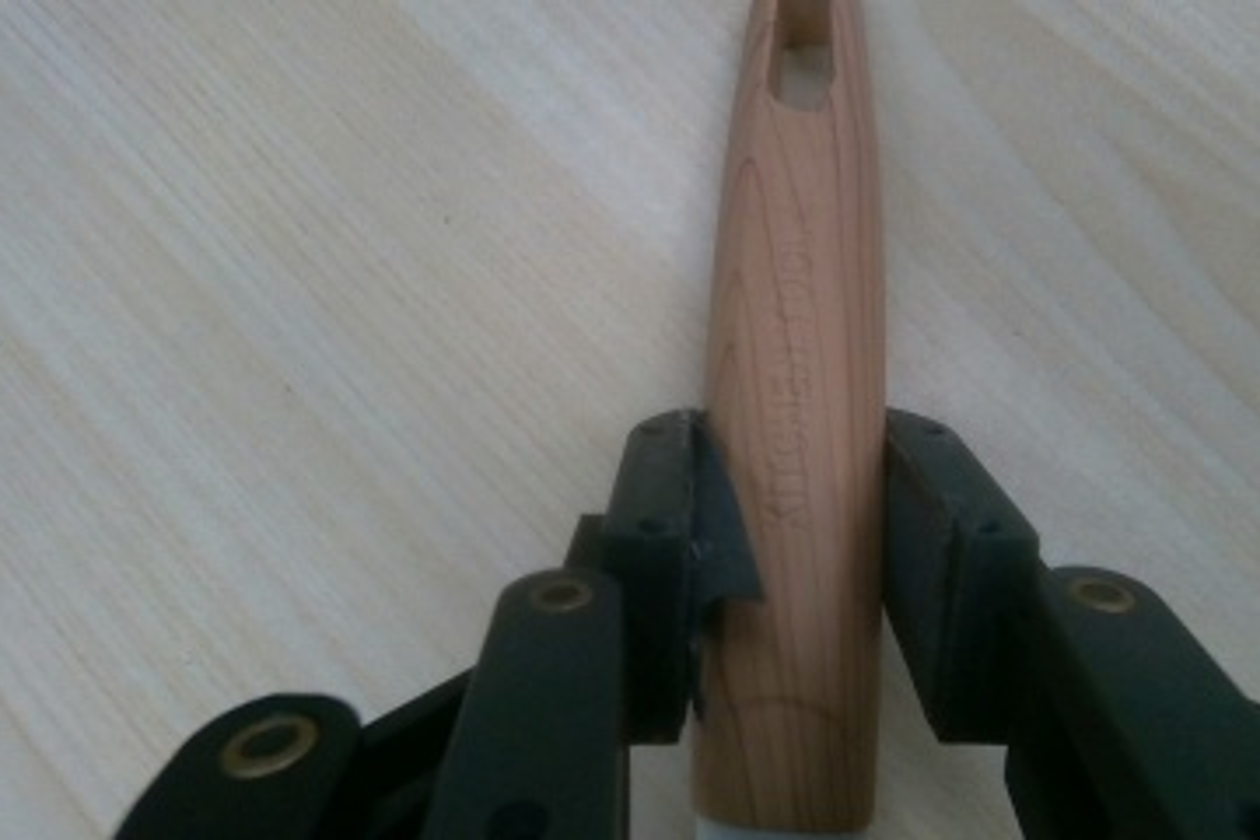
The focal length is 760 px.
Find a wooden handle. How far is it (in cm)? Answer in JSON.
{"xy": [782, 747], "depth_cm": 8.3}
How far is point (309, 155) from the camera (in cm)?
12.5
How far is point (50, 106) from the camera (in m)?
0.127
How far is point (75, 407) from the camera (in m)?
0.121
